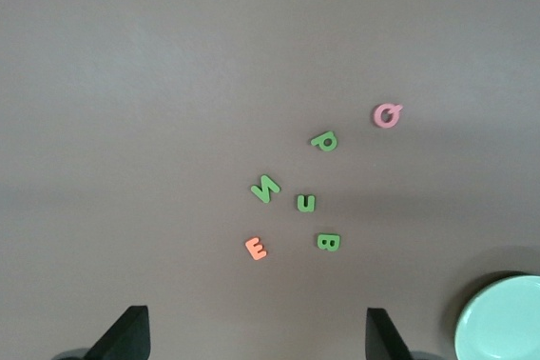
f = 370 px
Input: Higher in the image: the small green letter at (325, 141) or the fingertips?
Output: the small green letter at (325, 141)
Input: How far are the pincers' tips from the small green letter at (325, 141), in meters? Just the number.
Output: 0.375
